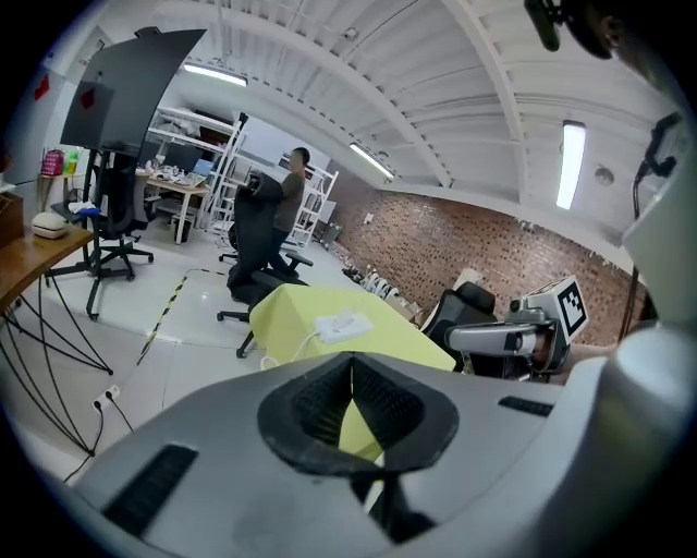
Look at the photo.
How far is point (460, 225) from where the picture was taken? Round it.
Roughly 2.6 m.

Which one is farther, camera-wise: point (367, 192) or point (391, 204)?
Point (367, 192).

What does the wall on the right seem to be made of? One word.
Brick

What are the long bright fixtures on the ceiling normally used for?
Lighting the room

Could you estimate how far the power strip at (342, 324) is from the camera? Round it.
Roughly 0.5 m.

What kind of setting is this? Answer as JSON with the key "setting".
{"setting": "indoor workshop or office"}

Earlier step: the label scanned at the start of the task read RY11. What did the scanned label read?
It read RY11

